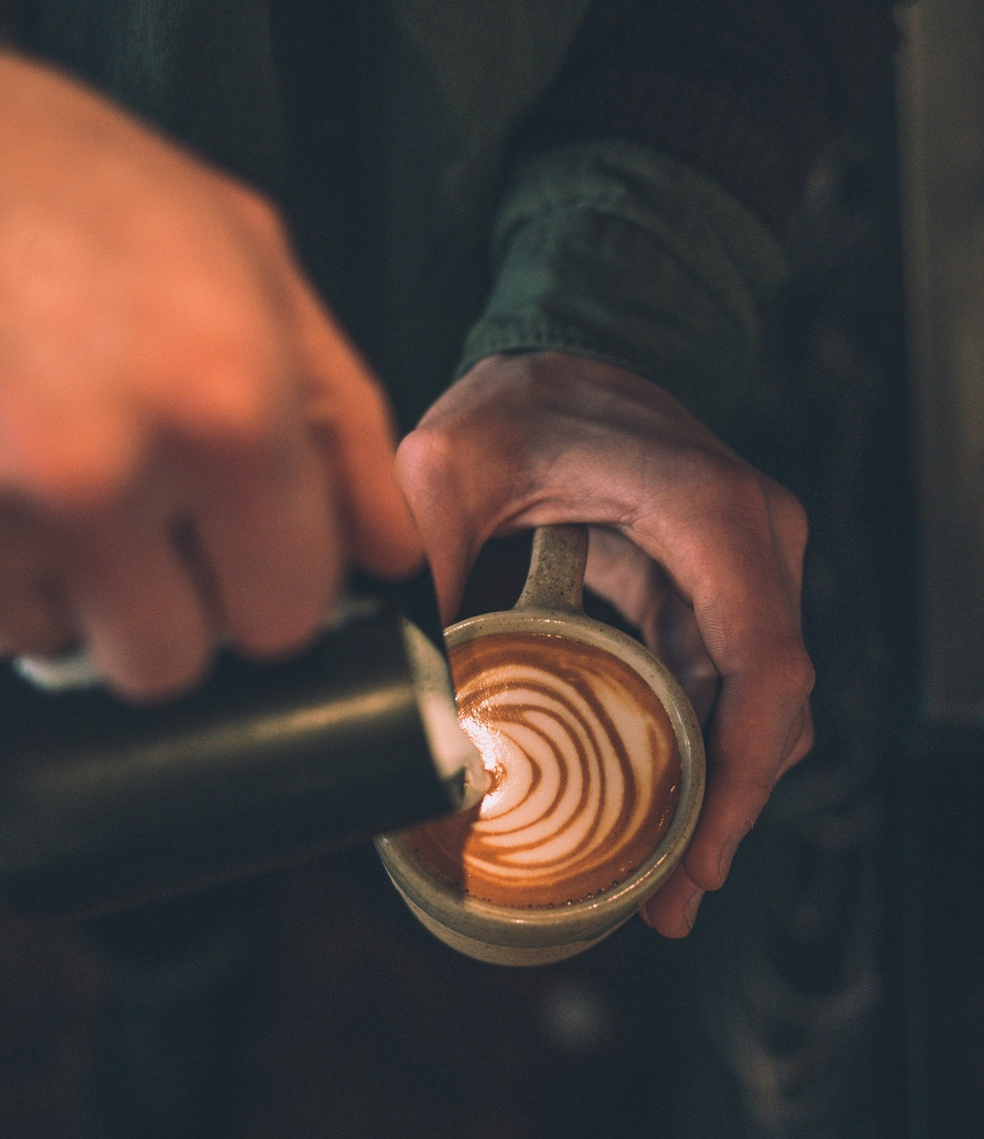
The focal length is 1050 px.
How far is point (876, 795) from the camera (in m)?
0.48
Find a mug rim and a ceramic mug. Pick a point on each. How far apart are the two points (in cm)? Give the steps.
Mug rim: at (640, 878), depth ≈ 26.6 cm
Ceramic mug: at (663, 851), depth ≈ 27.3 cm
Offset in the image plane ≈ 0.9 cm
Depth offset = 27.3 - 26.6 = 0.7 cm
Total distance = √(offset in the image plane² + depth offset²) = √(0.9² + 0.7²) = 1.1 cm
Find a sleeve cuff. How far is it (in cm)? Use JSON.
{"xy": [631, 272], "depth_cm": 34.4}
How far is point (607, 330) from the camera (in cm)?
34.3
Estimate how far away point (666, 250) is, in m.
0.35
